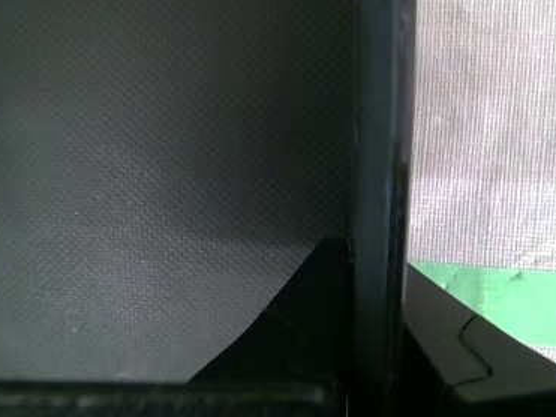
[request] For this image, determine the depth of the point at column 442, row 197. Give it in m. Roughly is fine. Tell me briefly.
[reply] Estimated at 0.14 meters.
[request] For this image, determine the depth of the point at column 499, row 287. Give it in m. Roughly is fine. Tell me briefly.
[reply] Estimated at 0.14 meters.
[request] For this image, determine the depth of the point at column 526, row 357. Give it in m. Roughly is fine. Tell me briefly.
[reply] Estimated at 0.06 meters.
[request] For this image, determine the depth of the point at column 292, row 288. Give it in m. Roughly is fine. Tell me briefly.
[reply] Estimated at 0.08 meters.
